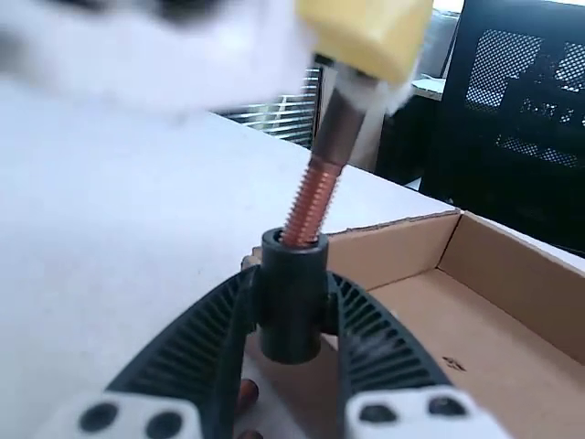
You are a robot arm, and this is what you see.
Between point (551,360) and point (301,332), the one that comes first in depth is point (301,332).
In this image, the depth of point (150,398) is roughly 7.8 cm.
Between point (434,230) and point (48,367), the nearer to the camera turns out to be point (48,367).
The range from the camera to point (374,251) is 20.5 cm.
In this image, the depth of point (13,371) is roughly 14.3 cm.
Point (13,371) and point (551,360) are 22.4 cm apart.
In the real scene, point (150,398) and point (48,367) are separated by 9.5 cm, point to point.
